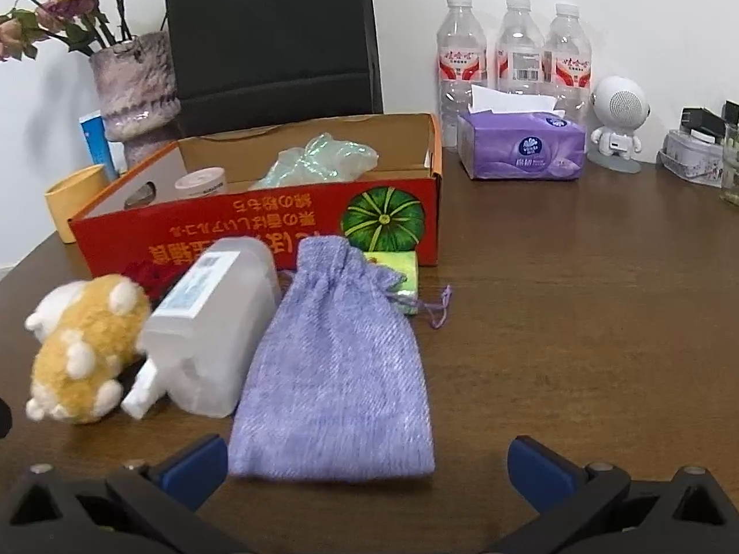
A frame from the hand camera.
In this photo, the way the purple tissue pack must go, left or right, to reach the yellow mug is left.
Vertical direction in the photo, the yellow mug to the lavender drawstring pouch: down.
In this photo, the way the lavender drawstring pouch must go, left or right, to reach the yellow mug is left.
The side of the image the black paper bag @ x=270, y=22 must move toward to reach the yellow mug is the left.
